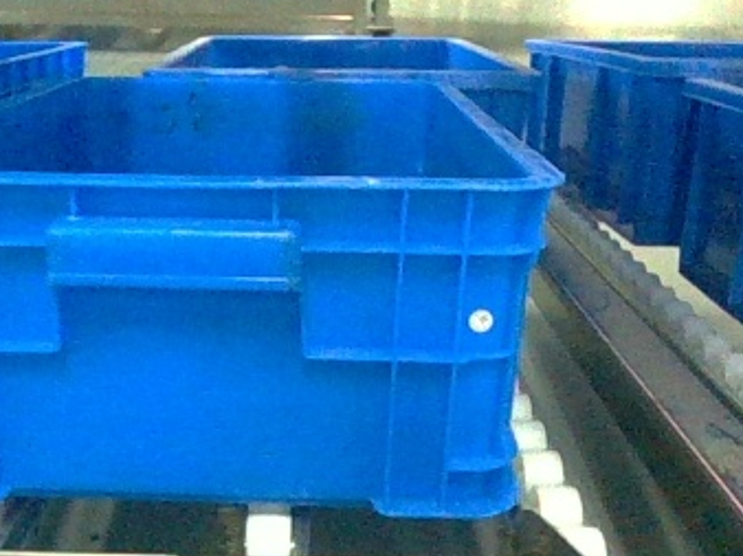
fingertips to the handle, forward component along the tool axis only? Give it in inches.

Approximately 9.9 in

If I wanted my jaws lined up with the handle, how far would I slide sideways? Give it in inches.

Left: 3.5 in

